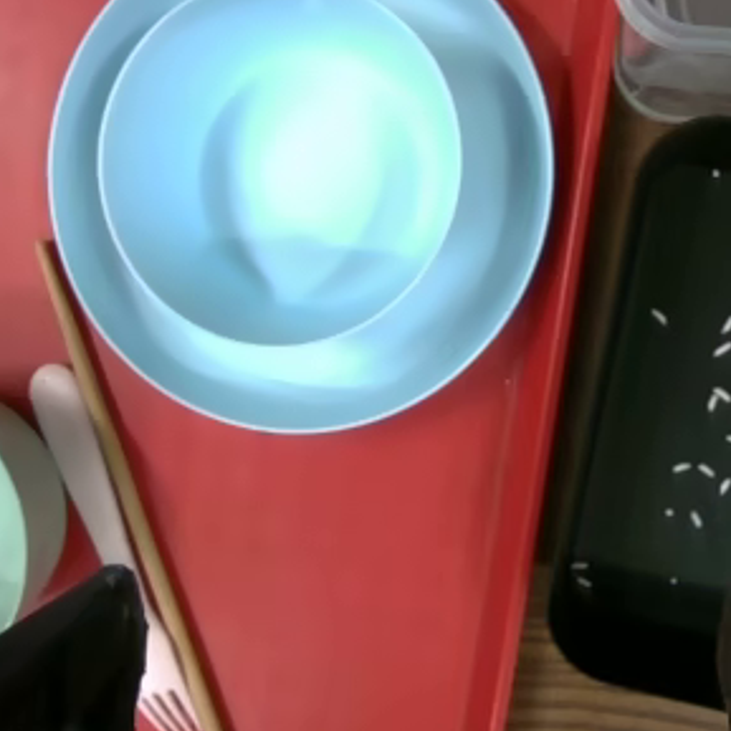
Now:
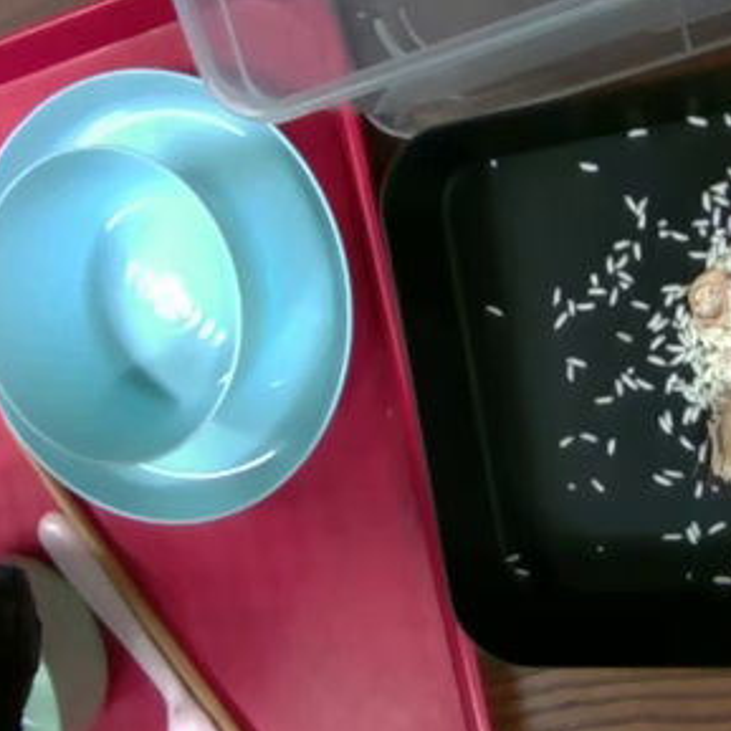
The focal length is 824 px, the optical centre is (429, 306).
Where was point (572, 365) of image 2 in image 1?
[717, 396]
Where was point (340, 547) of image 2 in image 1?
[395, 502]
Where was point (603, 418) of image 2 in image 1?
[727, 456]
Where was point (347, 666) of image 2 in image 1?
[353, 627]
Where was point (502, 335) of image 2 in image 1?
[657, 343]
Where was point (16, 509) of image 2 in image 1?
[4, 346]
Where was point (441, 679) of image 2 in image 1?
[454, 666]
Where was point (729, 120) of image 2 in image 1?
out of view
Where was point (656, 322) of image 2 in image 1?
out of view
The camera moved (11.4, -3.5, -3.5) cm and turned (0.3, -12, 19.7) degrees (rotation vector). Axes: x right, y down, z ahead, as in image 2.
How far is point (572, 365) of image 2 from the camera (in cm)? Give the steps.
Same point in image 1: (717, 396)
Lens distortion: small
Without the rotation = (717, 396) rotated by (-0.3, 12, -19.7) degrees = (943, 265)
Parallax in x = 943 − 572 = 371 px
Pixels from centre = 943 − 429 = 514 px
Depth = (focal length × move right − pixels from centre × move ahead) ÷ parallax = (824 × 11.4 − 514 × (-3.5)) ÷ 371 = (9393.6 − (-1799)) ÷ 371 = 11192.6 ÷ 371 = 30.2 cm
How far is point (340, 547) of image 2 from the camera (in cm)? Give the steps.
Same point in image 1: (395, 502)
Lens distortion: small
Without the rotation = (395, 502) rotated by (-0.3, 12, -19.7) degrees = (637, 481)
Parallax in x = 637 − 340 = 297 px
Pixels from centre = 637 − 429 = 208 px
Depth = (focal length × move right − pixels from centre × move ahead) ÷ parallax = (824 × 11.4 − 208 × (-3.5)) ÷ 297 = (9393.6 − (-728)) ÷ 297 = 10121.6 ÷ 297 = 34.1 cm
